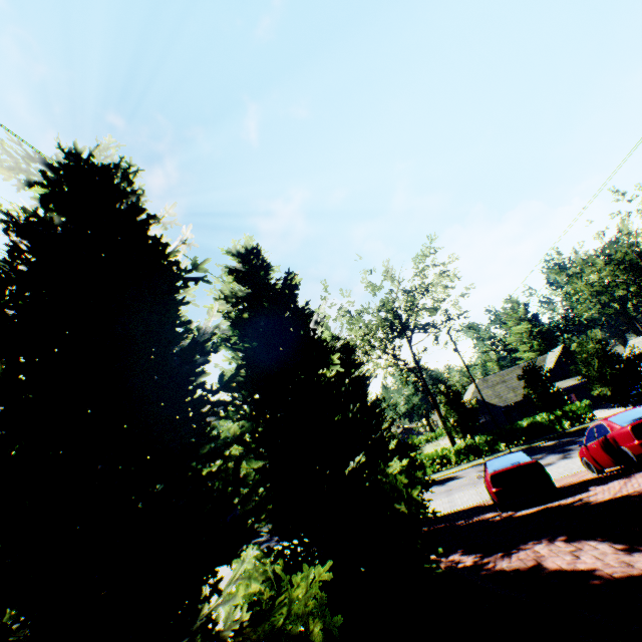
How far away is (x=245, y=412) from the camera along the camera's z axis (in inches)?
347

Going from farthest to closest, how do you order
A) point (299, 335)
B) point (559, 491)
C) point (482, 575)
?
point (559, 491)
point (299, 335)
point (482, 575)

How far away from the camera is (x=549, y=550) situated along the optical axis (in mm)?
6180

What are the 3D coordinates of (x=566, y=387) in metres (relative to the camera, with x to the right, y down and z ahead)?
(27.10, 7.37, 35.47)

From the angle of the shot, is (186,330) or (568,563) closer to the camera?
(186,330)

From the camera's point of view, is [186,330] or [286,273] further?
[286,273]

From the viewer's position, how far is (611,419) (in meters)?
10.4

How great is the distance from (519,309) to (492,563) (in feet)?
256

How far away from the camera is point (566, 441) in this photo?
964 inches

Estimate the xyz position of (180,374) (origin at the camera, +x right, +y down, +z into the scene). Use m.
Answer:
(-1.52, 0.58, 3.46)

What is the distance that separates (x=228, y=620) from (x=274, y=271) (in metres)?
8.91

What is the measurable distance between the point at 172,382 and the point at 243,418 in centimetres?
473

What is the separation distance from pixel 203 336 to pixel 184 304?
53 centimetres

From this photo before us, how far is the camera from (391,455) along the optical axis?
18000mm

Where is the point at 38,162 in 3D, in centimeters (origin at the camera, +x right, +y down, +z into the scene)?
(-365, -206, 415)

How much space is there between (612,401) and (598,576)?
19.6 meters

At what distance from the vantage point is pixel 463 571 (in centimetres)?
659

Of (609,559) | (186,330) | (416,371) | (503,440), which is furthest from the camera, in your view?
(416,371)

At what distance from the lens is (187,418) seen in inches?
120

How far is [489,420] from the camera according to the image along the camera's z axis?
39562 millimetres

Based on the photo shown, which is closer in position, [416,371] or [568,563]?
[568,563]

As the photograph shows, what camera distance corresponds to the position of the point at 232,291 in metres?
9.31

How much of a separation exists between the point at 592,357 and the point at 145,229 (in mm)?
24742
